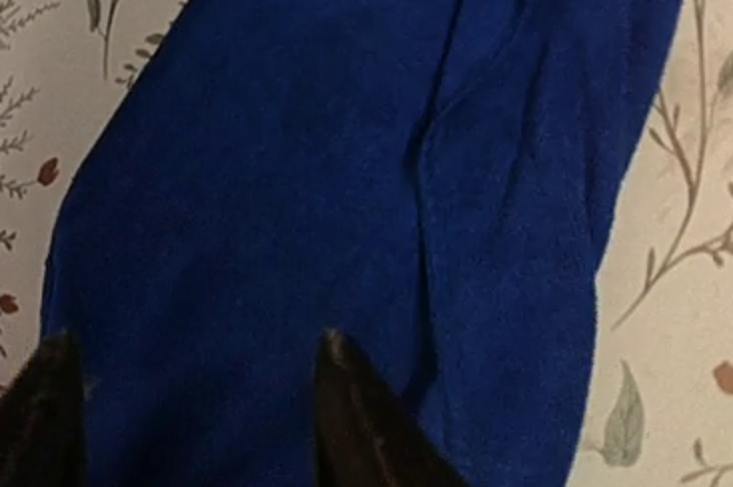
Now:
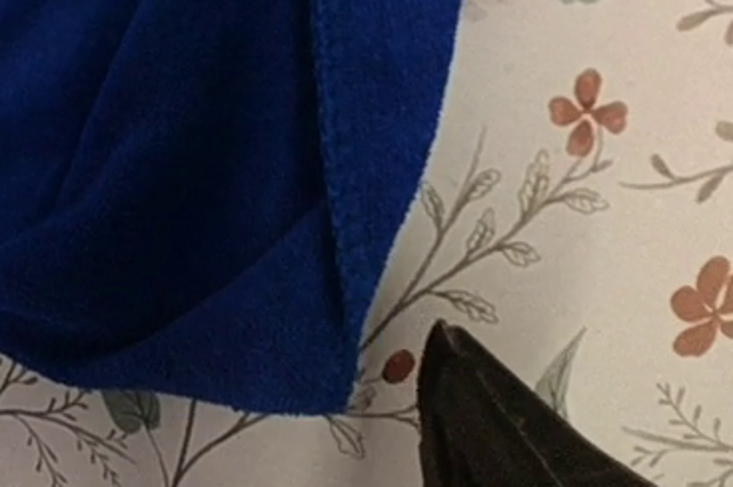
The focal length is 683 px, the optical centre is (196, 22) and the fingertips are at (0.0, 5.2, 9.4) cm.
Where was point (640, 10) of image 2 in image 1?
[657, 471]
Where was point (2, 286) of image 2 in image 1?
out of view
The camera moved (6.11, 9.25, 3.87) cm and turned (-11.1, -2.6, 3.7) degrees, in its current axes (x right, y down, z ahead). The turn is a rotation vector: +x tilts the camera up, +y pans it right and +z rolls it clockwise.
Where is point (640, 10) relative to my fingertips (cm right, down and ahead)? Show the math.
Match in image 1: (657, 471)
Lens distortion: too large to triangulate
Estimated depth ≈ 10.8 cm
Right of the camera ≈ 8.2 cm
Down from the camera ≈ -0.2 cm
From the fingertips = (right, down, depth) - fingertips = (8.2, -0.2, 10.8) - (0.0, 5.2, 9.4) = (8.2, -5.4, 1.4) cm
Between the fingers? no
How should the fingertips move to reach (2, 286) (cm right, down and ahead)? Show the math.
Match in image 1: out of view, so can't triangulate
Estimated depth ≈ 15.3 cm
Right of the camera ≈ -4.7 cm
Down from the camera ≈ 6.4 cm
From the fingertips = (right, down, depth) - fingertips = (-4.7, 6.4, 15.3) - (0.0, 5.2, 9.4) = (-4.7, 1.2, 5.9) cm
Between the fingers? no
